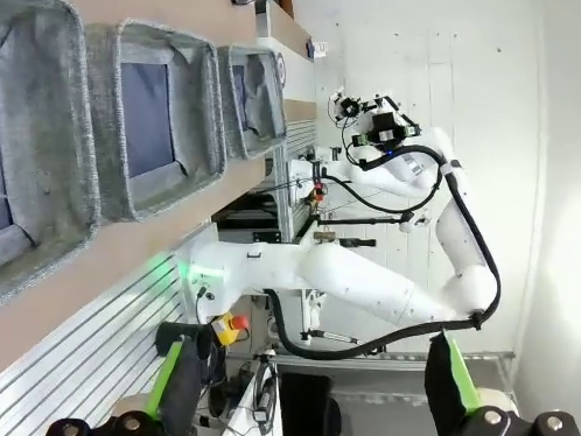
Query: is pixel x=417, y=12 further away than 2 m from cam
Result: Yes
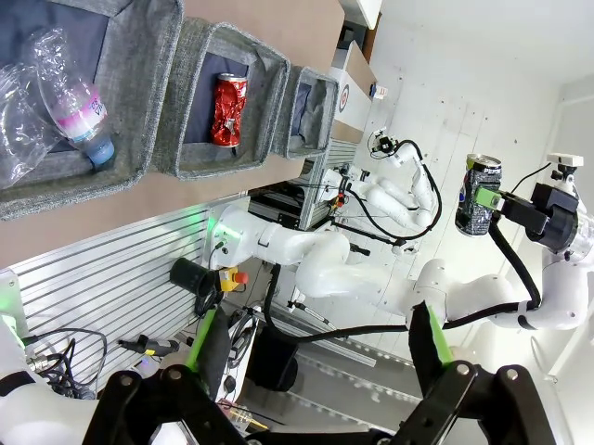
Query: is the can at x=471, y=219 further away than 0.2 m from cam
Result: Yes
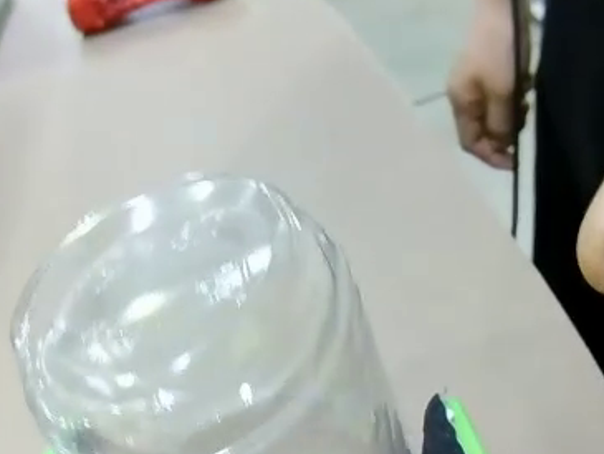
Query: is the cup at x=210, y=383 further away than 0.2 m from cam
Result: No
